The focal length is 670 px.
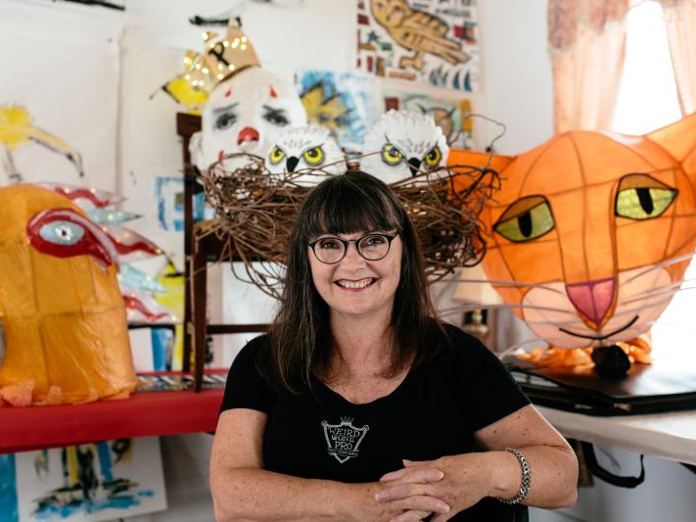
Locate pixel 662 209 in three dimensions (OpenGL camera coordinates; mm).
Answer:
(509, 84, -1082)

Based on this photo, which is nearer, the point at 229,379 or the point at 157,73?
the point at 229,379

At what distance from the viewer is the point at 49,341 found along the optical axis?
110 centimetres

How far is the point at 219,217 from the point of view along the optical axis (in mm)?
1120

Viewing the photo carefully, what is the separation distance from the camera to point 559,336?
118 centimetres

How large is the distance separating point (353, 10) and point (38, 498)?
1572 mm

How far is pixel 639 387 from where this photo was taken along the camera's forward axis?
1.07m

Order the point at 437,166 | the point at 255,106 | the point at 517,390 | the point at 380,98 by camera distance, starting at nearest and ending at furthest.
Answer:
the point at 517,390
the point at 437,166
the point at 255,106
the point at 380,98

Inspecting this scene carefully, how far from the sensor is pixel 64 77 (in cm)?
167

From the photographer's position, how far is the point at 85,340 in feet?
3.72

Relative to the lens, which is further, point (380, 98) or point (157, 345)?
point (380, 98)

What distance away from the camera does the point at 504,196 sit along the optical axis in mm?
1205

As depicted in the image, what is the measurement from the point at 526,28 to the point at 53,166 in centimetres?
144

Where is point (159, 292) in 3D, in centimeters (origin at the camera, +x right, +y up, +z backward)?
(-41, -7, -146)

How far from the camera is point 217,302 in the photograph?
1823 millimetres

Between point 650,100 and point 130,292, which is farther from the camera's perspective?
point 650,100

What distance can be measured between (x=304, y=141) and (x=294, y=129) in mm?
34

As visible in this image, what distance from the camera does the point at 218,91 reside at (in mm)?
1347

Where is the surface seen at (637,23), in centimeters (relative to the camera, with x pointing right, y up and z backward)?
(75, 61, -172)

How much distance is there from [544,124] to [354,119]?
57cm

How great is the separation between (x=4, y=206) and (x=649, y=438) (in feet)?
3.52

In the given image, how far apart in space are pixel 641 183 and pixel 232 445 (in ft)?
2.47

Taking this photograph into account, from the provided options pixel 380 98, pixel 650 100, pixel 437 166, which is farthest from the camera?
pixel 380 98
